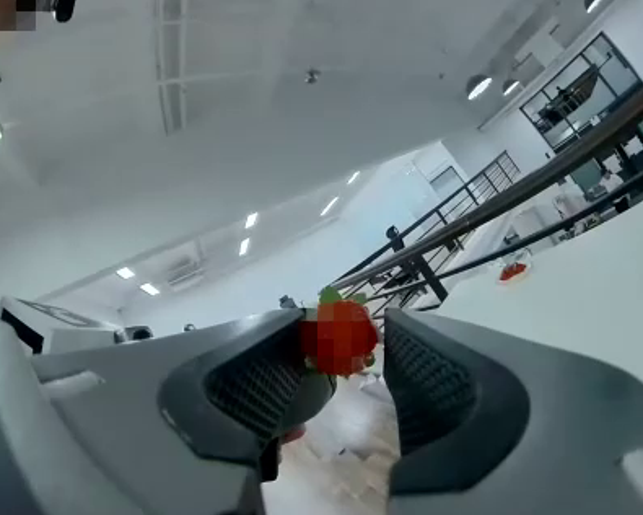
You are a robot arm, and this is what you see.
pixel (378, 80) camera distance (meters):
3.50
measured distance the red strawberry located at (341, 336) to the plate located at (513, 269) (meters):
0.95
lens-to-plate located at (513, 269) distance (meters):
0.76
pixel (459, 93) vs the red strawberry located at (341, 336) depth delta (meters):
4.63
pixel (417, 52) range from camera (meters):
3.16
